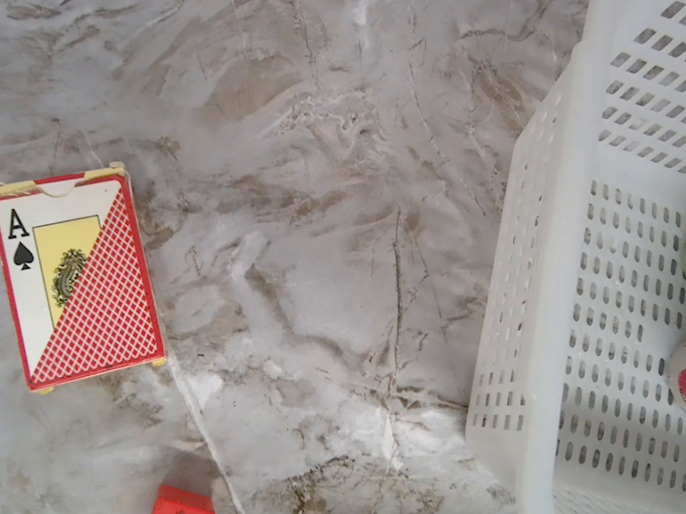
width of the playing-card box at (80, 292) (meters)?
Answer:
approximately 0.064 m
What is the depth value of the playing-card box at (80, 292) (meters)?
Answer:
approximately 0.229 m
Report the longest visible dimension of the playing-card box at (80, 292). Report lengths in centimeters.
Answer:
approximately 9.1 cm
